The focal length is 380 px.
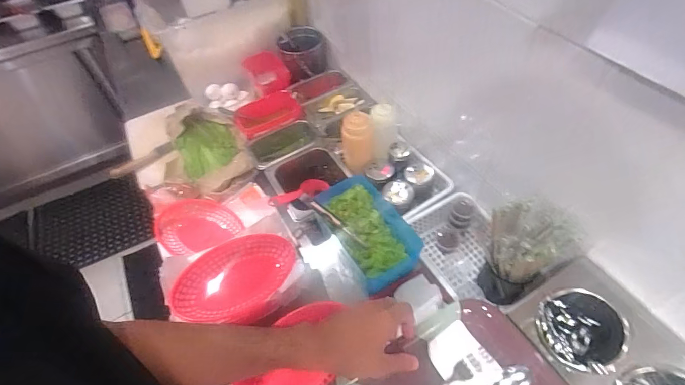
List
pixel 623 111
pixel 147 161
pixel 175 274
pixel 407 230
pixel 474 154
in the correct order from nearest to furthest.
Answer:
pixel 623 111, pixel 175 274, pixel 407 230, pixel 474 154, pixel 147 161

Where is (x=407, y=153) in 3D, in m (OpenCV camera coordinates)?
(0.145, -0.088, 0.845)

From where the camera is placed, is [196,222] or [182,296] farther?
[196,222]

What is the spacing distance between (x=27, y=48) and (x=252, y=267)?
1575mm

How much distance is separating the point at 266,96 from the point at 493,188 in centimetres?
60.1

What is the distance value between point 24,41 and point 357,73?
1.394 metres

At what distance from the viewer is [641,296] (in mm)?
519

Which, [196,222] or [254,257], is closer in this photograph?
[254,257]

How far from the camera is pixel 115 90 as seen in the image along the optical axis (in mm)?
1693

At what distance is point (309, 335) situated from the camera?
433 mm

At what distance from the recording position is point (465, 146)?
2.639ft

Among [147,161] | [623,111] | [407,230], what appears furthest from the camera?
[147,161]

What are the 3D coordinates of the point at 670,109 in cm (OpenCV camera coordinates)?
(33.3, -8.5, 38.6)

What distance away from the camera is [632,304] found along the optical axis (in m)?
0.515

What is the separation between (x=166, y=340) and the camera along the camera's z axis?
409 mm

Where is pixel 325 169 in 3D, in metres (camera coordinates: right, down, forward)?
(-0.042, -0.056, 0.915)

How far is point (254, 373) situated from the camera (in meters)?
0.427

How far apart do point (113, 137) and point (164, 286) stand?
5.679 feet

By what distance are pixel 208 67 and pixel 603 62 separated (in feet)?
3.077

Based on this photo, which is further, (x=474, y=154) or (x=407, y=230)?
(x=474, y=154)

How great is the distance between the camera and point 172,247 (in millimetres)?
817

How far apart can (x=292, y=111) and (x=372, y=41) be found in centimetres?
28.1

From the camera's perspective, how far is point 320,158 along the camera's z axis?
90.1 cm
